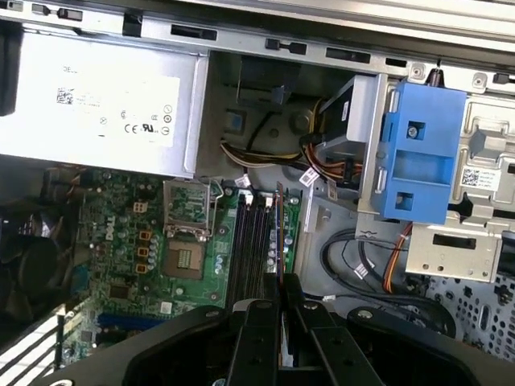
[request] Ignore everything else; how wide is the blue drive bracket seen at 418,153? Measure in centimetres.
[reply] 4.6 centimeters or so.
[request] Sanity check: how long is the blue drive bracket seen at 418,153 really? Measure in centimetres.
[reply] Probably 8.1 centimeters.
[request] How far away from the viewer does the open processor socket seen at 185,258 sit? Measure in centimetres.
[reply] 34.9 centimeters.
